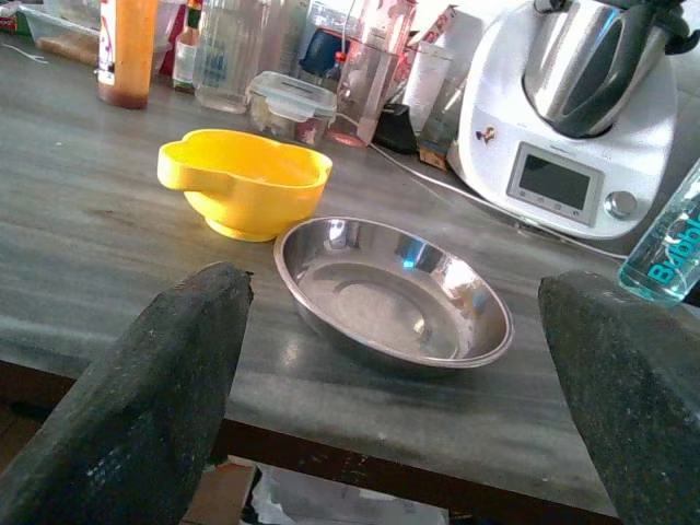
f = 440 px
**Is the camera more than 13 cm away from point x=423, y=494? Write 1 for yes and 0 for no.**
1

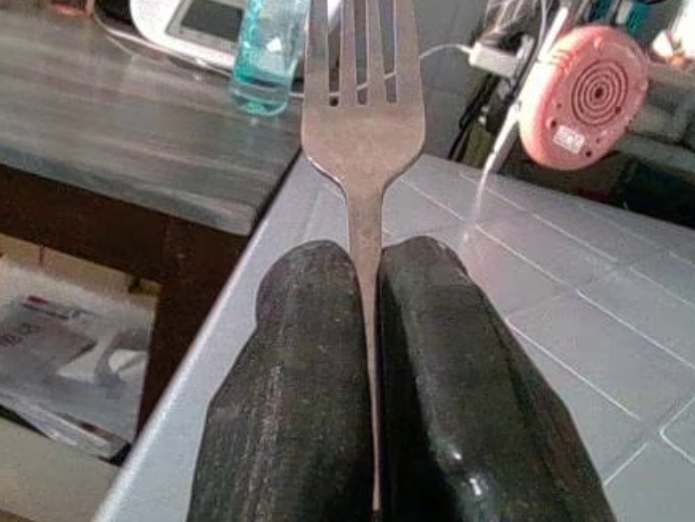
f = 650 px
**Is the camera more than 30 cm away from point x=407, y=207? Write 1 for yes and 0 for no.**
1

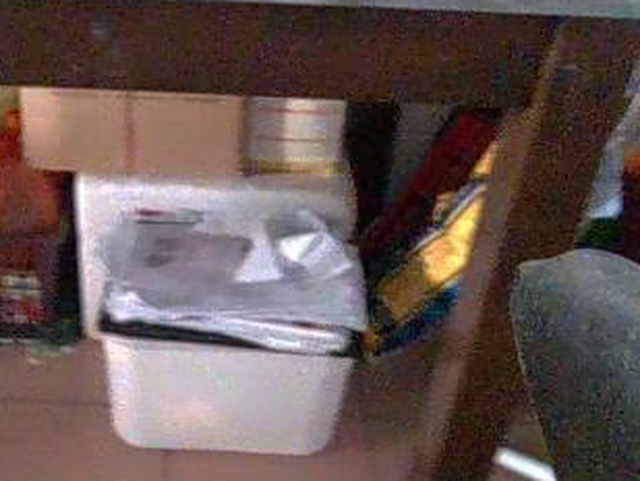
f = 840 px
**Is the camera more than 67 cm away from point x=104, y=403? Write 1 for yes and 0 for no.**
1

